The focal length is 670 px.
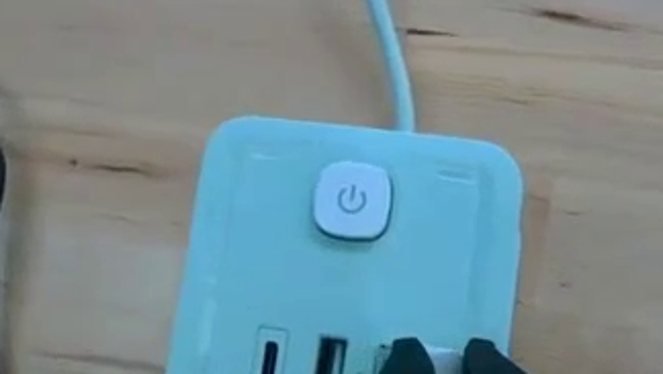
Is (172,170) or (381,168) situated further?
(172,170)

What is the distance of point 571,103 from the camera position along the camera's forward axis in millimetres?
213

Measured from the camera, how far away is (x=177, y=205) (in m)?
0.23

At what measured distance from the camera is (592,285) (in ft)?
0.66

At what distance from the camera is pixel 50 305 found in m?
0.23

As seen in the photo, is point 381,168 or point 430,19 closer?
point 381,168

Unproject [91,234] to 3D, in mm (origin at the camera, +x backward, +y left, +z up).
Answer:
(-230, 81, -16)

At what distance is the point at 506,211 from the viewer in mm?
126

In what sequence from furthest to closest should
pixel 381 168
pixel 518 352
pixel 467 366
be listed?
pixel 518 352
pixel 381 168
pixel 467 366

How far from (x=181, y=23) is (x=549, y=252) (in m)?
0.15

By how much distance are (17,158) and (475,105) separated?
0.518 feet

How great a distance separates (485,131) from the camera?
0.22 meters

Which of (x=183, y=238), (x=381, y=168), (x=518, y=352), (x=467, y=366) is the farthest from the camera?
(x=183, y=238)

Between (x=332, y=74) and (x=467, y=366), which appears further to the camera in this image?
(x=332, y=74)

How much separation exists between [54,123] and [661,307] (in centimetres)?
21.1

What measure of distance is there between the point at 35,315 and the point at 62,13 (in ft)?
0.35

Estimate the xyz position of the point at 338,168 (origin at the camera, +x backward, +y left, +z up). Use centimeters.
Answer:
(-13.0, -0.2, 0.3)

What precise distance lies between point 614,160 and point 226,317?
13.9 cm

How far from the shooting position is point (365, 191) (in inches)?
5.07

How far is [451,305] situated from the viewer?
123 mm

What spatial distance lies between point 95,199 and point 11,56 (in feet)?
0.20

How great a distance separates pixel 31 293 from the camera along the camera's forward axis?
229 millimetres

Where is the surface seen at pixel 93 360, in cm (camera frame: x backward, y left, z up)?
(-22.1, 7.9, -5.8)
